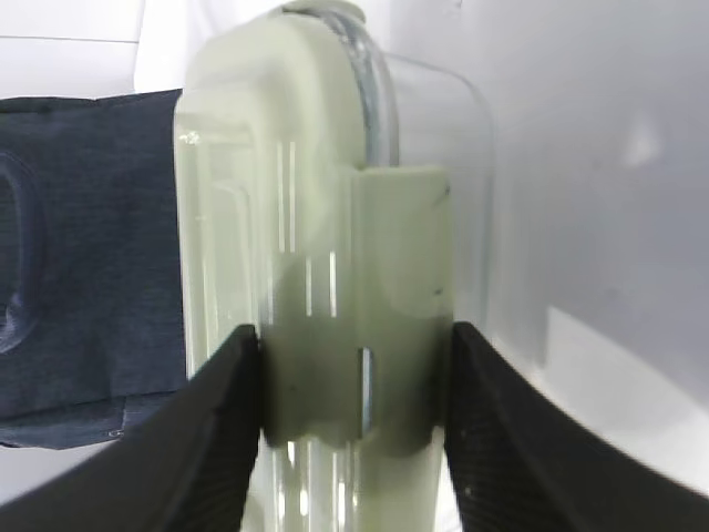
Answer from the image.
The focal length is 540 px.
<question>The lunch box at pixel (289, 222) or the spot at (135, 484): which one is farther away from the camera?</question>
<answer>The lunch box at pixel (289, 222) is further away.</answer>
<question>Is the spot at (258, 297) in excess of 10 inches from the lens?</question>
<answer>No</answer>
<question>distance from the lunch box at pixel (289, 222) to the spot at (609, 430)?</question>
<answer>Approximately 3 inches.</answer>
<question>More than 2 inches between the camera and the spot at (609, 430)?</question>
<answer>Yes</answer>
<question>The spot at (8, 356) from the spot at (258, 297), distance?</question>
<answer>Around 11 inches.</answer>
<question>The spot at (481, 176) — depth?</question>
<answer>I'd say 6 inches.</answer>
